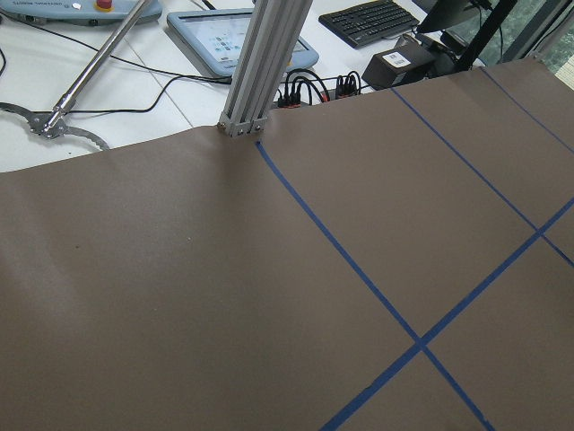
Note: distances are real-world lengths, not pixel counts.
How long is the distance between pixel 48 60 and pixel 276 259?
0.559 metres

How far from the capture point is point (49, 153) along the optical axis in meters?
0.624

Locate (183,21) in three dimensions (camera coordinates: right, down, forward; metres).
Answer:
(-0.282, -0.408, 0.907)

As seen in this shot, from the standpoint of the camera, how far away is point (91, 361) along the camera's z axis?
0.387 metres

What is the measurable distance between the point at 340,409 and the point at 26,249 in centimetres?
35.1

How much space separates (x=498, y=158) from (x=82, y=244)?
744 mm

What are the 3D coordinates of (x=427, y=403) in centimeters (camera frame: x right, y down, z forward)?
(12.0, 20.7, 47.7)

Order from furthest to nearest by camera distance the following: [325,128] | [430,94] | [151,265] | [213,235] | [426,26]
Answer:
[426,26] > [430,94] > [325,128] > [213,235] > [151,265]

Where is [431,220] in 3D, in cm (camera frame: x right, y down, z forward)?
(17.6, 0.7, 67.3)

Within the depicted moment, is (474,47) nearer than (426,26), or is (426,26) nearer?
(426,26)

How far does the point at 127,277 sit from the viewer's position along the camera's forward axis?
446 millimetres

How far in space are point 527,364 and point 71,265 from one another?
55.4cm

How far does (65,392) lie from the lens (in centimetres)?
36.5

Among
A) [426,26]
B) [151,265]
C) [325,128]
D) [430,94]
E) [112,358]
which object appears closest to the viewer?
[112,358]

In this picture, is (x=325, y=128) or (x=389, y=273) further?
(x=325, y=128)

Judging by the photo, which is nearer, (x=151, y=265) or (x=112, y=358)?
(x=112, y=358)

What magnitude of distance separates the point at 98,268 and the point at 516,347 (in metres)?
0.517

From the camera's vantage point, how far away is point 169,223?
19.80 inches

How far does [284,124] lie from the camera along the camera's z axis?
68.8 centimetres

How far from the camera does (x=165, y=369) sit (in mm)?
405

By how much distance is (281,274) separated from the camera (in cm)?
51.5

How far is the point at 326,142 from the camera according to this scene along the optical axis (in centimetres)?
69.9

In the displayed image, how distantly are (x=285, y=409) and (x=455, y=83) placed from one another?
841 mm
